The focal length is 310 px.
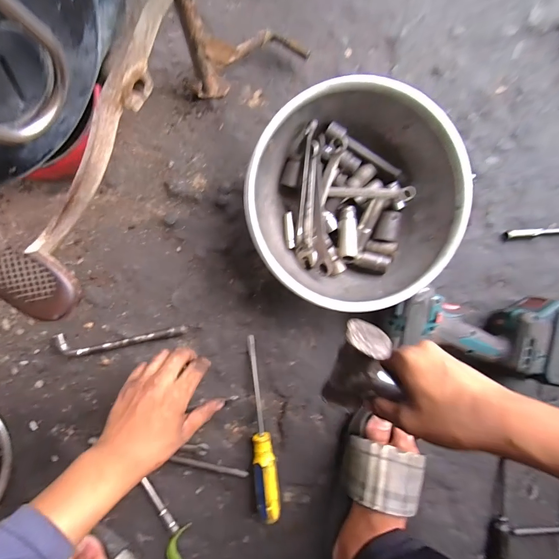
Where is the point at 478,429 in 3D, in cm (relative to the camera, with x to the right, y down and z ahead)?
(14.4, 10.9, 23.8)

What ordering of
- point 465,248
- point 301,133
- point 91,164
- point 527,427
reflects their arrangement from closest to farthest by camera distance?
point 91,164 < point 527,427 < point 301,133 < point 465,248

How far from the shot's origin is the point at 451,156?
1.249 feet

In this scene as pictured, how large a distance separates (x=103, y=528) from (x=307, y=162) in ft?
1.876

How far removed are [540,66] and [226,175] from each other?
0.504 meters

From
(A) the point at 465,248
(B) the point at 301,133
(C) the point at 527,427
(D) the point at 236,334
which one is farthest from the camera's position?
(A) the point at 465,248

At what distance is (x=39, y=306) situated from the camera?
159mm

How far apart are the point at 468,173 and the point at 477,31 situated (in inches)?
10.38

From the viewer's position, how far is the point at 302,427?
46.9 centimetres

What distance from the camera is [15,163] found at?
14.2cm

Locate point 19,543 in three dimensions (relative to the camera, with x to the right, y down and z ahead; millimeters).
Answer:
(-198, 200, 235)

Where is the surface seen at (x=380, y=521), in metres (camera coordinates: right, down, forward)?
(0.127, 0.307, 0.412)

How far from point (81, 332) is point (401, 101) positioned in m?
0.509

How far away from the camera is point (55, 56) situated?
0.116 meters

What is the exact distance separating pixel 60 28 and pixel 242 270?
34.0cm

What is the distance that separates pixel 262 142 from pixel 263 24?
0.652ft

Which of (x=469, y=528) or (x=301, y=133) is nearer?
(x=301, y=133)

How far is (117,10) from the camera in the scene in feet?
0.489

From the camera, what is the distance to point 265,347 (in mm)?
454

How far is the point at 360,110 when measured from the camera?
1.263ft

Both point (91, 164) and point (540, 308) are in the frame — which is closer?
point (91, 164)

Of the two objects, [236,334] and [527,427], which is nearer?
[527,427]

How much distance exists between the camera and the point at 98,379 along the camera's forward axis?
43.2 cm
